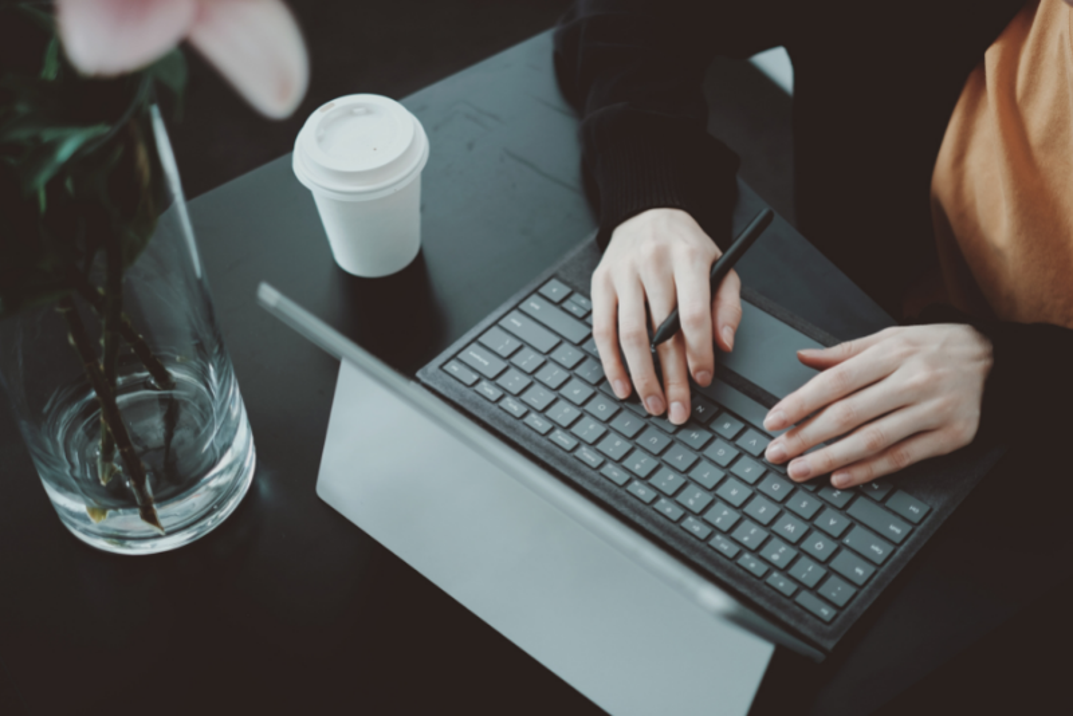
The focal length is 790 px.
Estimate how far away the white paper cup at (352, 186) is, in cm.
58.3
